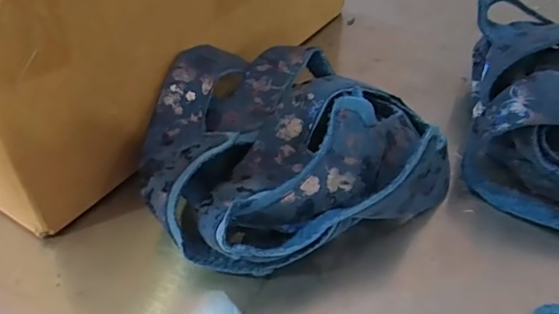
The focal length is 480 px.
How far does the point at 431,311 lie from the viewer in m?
0.33

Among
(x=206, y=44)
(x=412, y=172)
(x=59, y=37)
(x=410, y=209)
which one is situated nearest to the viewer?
(x=59, y=37)

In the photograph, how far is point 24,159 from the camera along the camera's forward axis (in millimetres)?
322

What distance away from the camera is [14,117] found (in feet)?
0.99

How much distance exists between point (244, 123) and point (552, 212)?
264 millimetres

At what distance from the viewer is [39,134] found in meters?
0.32

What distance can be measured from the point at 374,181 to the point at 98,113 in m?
0.21

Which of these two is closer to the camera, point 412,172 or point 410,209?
point 412,172

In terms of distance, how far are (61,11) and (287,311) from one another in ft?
0.79

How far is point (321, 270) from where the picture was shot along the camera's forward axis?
349mm

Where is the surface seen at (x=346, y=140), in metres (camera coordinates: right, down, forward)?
(0.050, -0.012, 0.361)

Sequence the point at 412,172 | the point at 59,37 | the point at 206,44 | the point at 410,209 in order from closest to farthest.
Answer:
1. the point at 59,37
2. the point at 412,172
3. the point at 410,209
4. the point at 206,44

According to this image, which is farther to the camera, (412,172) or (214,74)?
(214,74)

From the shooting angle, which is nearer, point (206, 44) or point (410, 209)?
point (410, 209)

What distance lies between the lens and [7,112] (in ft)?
0.98

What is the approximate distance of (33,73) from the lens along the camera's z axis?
301mm

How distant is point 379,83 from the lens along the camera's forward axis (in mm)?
565

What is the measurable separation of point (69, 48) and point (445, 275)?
0.30m

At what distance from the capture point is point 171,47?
1.299 feet

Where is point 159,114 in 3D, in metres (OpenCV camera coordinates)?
(-0.097, -0.034, 0.391)

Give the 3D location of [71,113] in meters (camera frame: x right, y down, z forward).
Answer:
(-0.145, -0.030, 0.340)

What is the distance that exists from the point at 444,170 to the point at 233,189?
171mm

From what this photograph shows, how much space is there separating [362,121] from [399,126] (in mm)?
47
